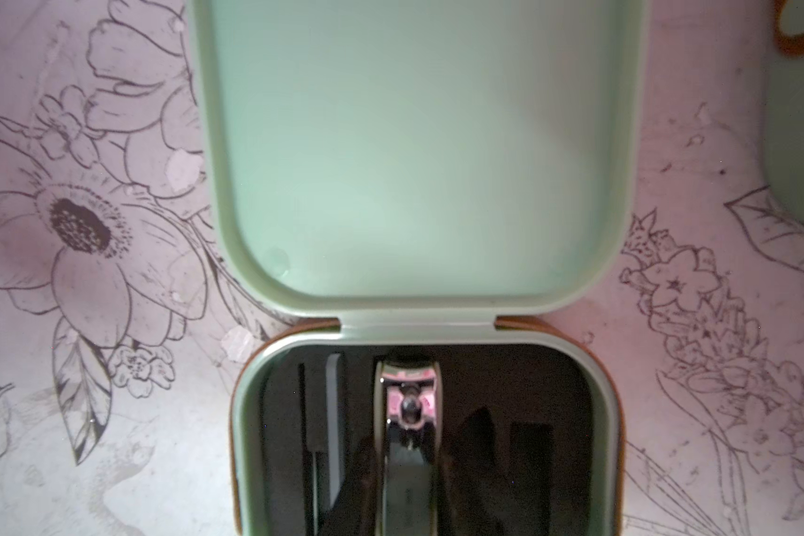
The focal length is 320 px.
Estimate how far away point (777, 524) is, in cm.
10.4
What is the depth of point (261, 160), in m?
0.087
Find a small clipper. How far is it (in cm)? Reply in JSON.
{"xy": [409, 382], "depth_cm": 8.5}
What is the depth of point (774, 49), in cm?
8.9
